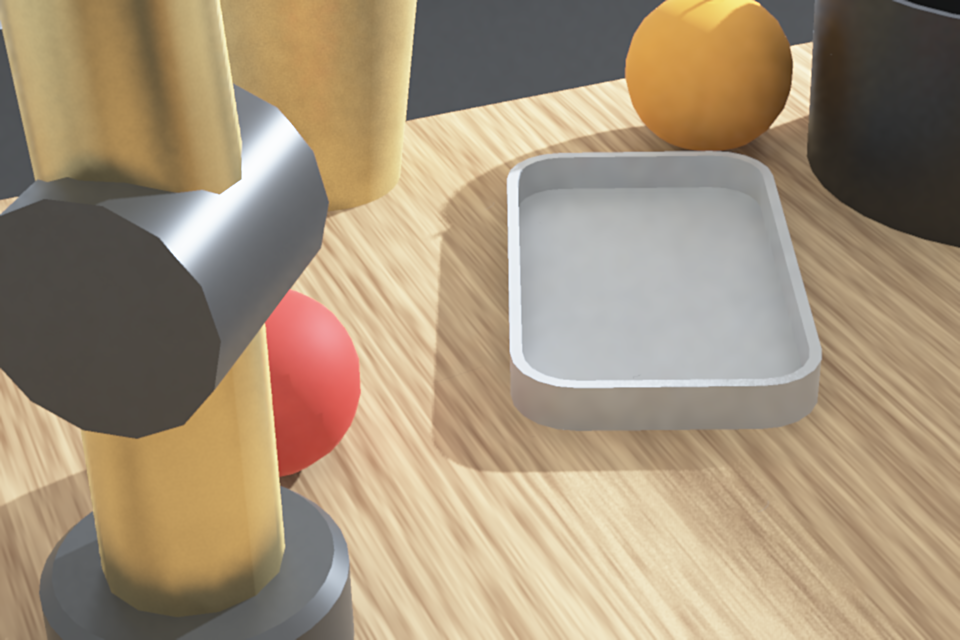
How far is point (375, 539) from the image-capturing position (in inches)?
22.92

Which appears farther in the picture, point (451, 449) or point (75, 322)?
point (451, 449)

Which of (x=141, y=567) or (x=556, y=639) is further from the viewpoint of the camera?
(x=556, y=639)

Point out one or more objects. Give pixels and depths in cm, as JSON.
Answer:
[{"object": "tray", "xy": [655, 294], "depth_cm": 70.0}]

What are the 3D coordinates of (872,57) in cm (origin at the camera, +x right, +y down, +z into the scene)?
(15.1, -10.1, 72.0)

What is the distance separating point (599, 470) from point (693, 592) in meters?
0.067

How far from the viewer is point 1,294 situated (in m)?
0.444

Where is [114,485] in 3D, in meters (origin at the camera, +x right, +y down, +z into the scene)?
(-0.094, 0.043, 0.482)

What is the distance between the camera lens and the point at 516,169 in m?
0.758

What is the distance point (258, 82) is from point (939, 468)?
30.4 cm

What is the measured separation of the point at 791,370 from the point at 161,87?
0.991ft

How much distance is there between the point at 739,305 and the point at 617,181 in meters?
0.103

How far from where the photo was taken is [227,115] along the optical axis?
1.456 feet

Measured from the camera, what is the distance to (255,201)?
0.455 metres

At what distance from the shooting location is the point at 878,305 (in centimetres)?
69.6

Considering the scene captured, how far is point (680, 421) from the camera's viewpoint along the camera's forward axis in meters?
0.628

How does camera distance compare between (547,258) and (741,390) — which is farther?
(547,258)

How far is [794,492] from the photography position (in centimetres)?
59.9
